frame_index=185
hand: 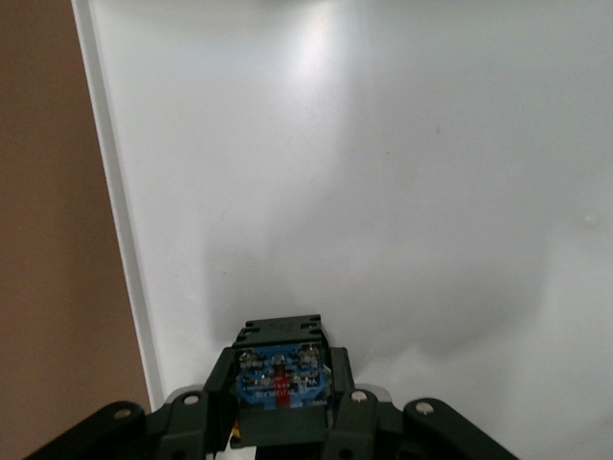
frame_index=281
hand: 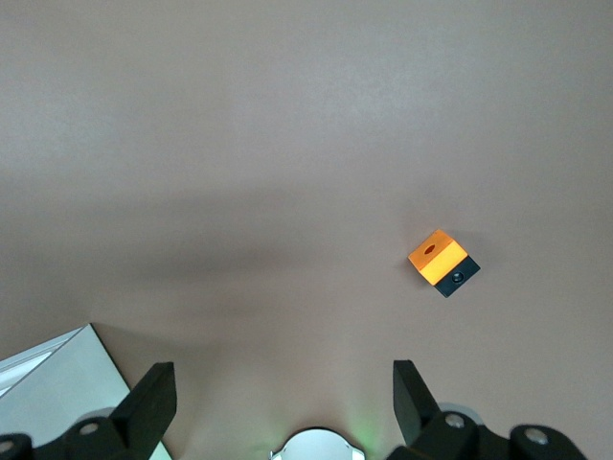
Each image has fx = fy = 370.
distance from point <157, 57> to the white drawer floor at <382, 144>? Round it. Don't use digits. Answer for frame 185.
Ten centimetres.
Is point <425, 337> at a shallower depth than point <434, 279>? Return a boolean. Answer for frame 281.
False
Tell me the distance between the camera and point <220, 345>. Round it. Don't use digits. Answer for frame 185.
Sixteen centimetres.
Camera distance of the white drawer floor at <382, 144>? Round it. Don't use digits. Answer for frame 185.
Fifteen centimetres.
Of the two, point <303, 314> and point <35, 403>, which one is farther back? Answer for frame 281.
Point <303, 314>.
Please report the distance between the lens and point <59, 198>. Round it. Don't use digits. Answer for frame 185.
Sixteen centimetres.
